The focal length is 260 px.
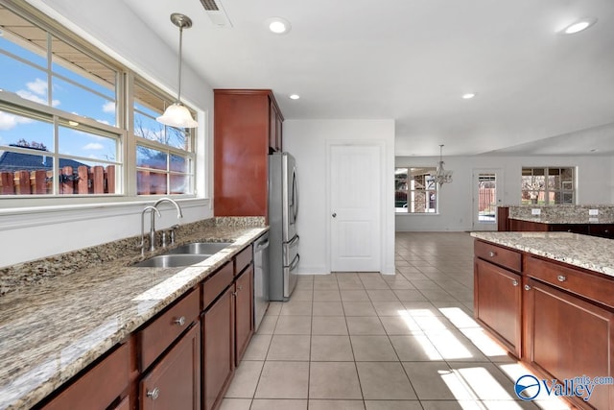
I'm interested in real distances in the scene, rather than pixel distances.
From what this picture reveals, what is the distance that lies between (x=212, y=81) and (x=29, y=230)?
7.07 ft

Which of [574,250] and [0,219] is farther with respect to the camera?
[574,250]

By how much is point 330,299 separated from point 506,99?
330 cm

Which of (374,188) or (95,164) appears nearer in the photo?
(95,164)

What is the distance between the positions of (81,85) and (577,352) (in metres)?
3.13

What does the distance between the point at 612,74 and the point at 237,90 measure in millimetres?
3818

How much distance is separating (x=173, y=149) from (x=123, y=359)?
6.75ft

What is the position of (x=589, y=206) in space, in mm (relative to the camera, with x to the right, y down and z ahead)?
(4313, 29, 3975)

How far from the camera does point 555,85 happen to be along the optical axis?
2.85 metres

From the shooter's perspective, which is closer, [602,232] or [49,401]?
[49,401]

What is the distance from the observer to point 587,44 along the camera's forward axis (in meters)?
2.05

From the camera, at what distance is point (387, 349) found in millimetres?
2090

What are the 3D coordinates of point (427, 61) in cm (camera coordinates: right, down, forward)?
(108, -128, 233)

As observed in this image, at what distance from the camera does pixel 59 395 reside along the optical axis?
0.56 m

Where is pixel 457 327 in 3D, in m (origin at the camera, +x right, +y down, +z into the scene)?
(1.39, 1.14, 2.42)

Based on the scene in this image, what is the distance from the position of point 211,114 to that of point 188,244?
1623 mm

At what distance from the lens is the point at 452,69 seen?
8.12 feet

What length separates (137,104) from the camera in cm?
201

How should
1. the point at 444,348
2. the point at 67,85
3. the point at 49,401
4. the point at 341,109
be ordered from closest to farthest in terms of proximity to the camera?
the point at 49,401 → the point at 67,85 → the point at 444,348 → the point at 341,109

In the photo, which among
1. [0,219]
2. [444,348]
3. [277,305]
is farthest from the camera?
[277,305]

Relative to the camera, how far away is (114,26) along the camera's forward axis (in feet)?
5.19

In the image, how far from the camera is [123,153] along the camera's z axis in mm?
1804

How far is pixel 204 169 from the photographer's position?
111 inches
